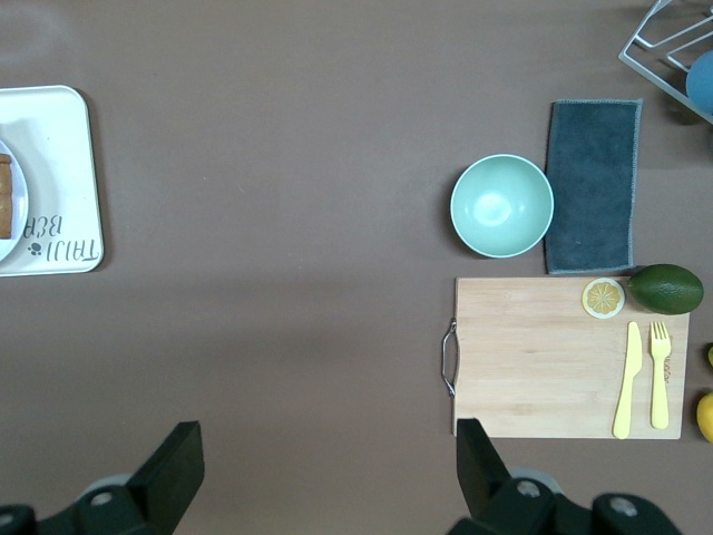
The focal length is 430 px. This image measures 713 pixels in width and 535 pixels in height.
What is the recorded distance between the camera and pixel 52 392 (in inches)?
25.82

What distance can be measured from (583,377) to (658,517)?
1.952 feet

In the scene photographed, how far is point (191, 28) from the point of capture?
1.952 ft

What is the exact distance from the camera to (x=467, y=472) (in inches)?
5.22

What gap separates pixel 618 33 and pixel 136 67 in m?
0.67

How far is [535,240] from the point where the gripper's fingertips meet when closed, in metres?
0.48

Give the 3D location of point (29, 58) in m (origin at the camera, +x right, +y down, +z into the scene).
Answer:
(-0.467, -0.299, 0.607)

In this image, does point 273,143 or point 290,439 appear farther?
point 290,439

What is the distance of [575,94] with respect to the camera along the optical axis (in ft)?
1.93

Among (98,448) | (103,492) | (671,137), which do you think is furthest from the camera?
(98,448)

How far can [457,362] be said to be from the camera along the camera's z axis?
626mm

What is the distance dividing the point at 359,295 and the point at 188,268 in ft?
0.83

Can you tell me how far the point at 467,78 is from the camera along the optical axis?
59.0cm

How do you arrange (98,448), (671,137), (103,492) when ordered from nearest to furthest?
(103,492), (671,137), (98,448)

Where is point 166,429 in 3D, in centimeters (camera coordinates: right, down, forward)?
(-29.5, 24.6, 65.6)

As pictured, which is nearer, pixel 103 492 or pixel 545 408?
pixel 103 492

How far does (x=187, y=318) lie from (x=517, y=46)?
605 mm

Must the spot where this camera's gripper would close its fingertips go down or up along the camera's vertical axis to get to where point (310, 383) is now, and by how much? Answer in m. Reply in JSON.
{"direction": "down", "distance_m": 0.111}

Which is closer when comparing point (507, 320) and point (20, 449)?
point (507, 320)

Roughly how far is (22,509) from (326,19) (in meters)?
0.63

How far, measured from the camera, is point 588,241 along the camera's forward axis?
60.5 cm

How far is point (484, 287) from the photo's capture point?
2.000 ft

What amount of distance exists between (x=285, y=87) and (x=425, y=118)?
19.9 cm

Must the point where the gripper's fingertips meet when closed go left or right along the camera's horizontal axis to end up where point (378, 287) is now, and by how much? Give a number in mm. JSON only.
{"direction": "right", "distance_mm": 38}

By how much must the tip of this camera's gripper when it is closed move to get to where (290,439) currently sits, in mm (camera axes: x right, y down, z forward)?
(-94, 199, 488)

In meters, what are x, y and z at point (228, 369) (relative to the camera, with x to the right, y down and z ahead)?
(-0.195, 0.150, 0.644)

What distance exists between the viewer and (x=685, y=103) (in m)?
0.58
